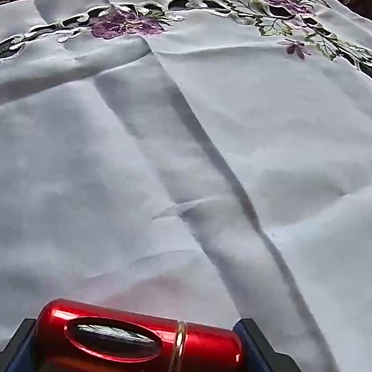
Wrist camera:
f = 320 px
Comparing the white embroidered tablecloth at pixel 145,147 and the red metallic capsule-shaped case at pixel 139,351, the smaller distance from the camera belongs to the red metallic capsule-shaped case.
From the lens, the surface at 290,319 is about 119 millimeters away.
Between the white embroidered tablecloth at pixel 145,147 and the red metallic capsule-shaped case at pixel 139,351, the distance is 105 millimeters.
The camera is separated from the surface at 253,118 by 186 millimeters.
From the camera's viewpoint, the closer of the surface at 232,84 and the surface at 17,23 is the surface at 232,84.
